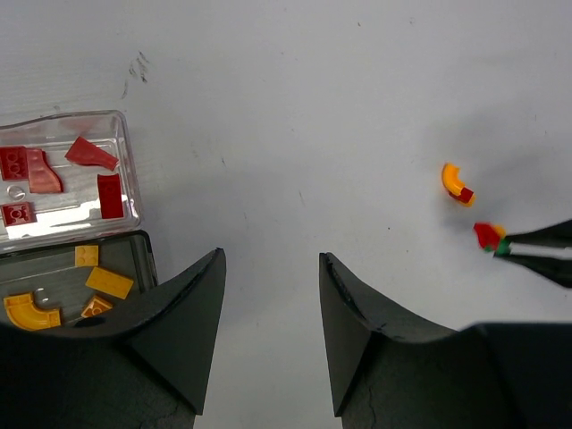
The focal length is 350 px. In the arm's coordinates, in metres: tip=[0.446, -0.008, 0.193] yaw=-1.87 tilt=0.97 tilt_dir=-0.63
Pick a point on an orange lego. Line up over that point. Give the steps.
Orange lego: pixel (102, 281)
Going straight down, the gripper lands at: (193, 238)
Error right in the image ≈ -0.073 m
Error up in the image ≈ -0.032 m
Image right, in the arm's axes = (cos(yaw), sin(yaw)) = (cos(-1.87), sin(-1.87)) = (-0.295, -0.956)
Image up, in the arm's axes = (-sin(yaw), cos(yaw)) = (0.956, -0.295)
Move = error right × image right + error up × image up = -0.073 × (-0.295, -0.956) + (-0.032) × (0.956, -0.295) = (-0.009, 0.079) m
Target = tip + move = (0.446, -0.008) + (-0.009, 0.079) = (0.437, 0.071) m
Distance to move = √((-0.009)² + 0.079²) = 0.080 m
Already lined up (within 0.02 m)? 0.080 ≥ 0.02, so no
